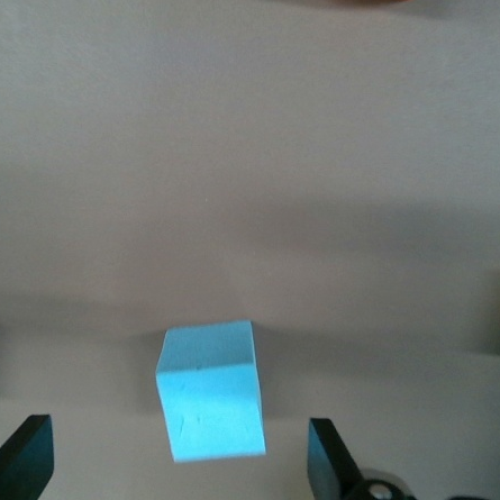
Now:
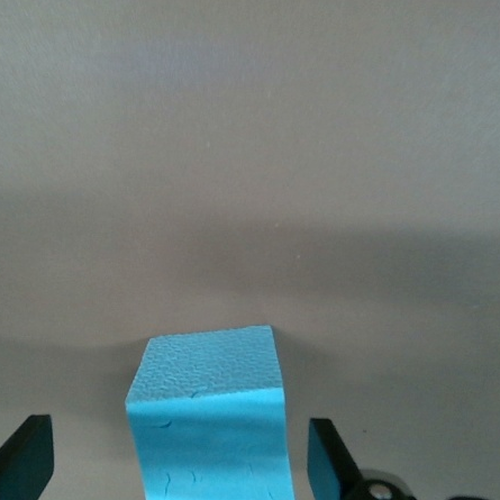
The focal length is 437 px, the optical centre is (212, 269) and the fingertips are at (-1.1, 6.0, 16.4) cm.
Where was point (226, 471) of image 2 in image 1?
[219, 415]
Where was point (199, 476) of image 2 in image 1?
[202, 419]
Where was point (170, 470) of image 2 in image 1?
[184, 415]
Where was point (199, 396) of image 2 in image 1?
[202, 369]
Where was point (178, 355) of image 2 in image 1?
[187, 342]
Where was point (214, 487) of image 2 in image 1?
[211, 425]
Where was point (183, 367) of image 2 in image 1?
[191, 350]
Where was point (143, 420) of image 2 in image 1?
[167, 384]
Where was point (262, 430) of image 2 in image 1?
[242, 390]
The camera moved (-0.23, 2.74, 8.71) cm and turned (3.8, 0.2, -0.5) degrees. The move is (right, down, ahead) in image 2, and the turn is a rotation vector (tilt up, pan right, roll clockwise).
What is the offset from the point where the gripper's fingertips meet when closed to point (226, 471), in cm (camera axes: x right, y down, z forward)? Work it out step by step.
In image 1: (219, 415)
Lens distortion: small
Without the rotation = (219, 415) rotated by (-3.8, -0.2, 0.5) degrees = (216, 448)
Shift in y = 448 − 471 = -23 px
Pixels from centre = 448 − 269 = 179 px
Depth = (focal length × move down − pixels from centre × move ahead) / shift = (437 × 2.74 − 179 × 8.71) / (-23) = (1197.38 − 1559.09) / (-23) = -361.71 / (-23) = 15.7 cm
Right of the camera = (x − centre x) × depth / focal length = (226 − 212) × 15.7 / 437 = 0.5 cm
Down from the camera = (y − centre y) × depth / focal length = (471 − 269) × 15.7 / 437 = 7.3 cm
From the fingertips = (right, down, depth) − fingertips = (0.5, 7.3, 15.7) − (-1.1, 6.0, 16.4) = (1.6, 1.3, -0.7) cm
Would the fingertips close on that exact spot? maybe
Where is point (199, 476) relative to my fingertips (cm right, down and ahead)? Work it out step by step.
In image 1: (202, 419)
Lens distortion: small
Without the rotation = (202, 419) rotated by (-3.8, -0.2, 0.5) degrees = (199, 452)
Shift in y = 452 − 476 = -24 px
Pixels from centre = 452 − 269 = 183 px
Depth = (focal length × move down − pixels from centre × move ahead) / shift = (437 × 2.74 − 183 × 8.71) / (-24) = (1197.38 − 1593.93) / (-24) = -396.55 / (-24) = 16.5 cm
Right of the camera = (x − centre x) × depth / focal length = (199 − 212) × 16.5 / 437 = -0.5 cm
Down from the camera = (y − centre y) × depth / focal length = (476 − 269) × 16.5 / 437 = 7.8 cm
From the fingertips = (right, down, depth) − fingertips = (-0.5, 7.8, 16.5) − (-1.1, 6.0, 16.4) = (0.6, 1.8, 0.1) cm
Would the fingertips close on that exact spot? maybe
